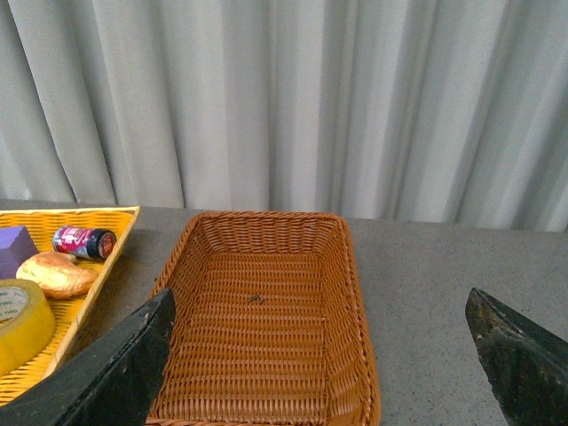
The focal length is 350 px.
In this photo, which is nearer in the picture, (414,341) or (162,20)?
(414,341)

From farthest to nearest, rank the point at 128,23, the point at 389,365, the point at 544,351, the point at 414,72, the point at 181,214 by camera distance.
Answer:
the point at 181,214 > the point at 414,72 > the point at 128,23 > the point at 389,365 > the point at 544,351

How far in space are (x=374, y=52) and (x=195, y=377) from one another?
530mm

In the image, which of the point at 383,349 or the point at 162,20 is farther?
the point at 162,20

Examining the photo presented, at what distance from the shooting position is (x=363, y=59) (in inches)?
22.78

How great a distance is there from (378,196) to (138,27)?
19.34 inches

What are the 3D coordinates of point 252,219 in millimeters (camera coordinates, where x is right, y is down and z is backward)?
(-50, 4, -557)

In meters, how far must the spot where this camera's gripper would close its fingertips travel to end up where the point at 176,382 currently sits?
0.330

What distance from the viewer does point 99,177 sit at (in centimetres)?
68.9

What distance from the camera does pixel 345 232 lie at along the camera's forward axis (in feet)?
1.684

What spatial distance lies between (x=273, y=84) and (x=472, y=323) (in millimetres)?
572

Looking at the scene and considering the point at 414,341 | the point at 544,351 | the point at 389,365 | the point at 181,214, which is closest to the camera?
the point at 544,351

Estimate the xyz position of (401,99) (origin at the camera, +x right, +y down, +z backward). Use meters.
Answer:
(0.195, -0.196, -0.586)

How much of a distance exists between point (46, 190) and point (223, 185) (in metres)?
0.362

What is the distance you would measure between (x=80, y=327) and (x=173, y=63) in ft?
1.418

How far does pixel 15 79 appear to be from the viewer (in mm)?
583

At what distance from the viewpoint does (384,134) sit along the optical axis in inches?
23.87

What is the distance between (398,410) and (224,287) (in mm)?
262

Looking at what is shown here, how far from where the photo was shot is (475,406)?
361 mm

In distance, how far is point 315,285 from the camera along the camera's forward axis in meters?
0.501

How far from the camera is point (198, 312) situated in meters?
0.453

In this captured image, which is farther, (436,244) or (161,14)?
(436,244)

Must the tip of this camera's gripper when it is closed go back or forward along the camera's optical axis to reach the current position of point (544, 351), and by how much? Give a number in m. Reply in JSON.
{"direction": "back", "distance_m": 0.026}

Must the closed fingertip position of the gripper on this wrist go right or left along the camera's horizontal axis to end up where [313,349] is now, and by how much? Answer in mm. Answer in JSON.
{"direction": "right", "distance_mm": 26}

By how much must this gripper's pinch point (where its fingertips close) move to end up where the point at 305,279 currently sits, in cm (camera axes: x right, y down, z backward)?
(2.3, 6.7, -41.2)

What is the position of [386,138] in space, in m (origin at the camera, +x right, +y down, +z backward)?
(0.177, -0.136, -0.612)

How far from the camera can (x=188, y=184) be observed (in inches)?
27.83
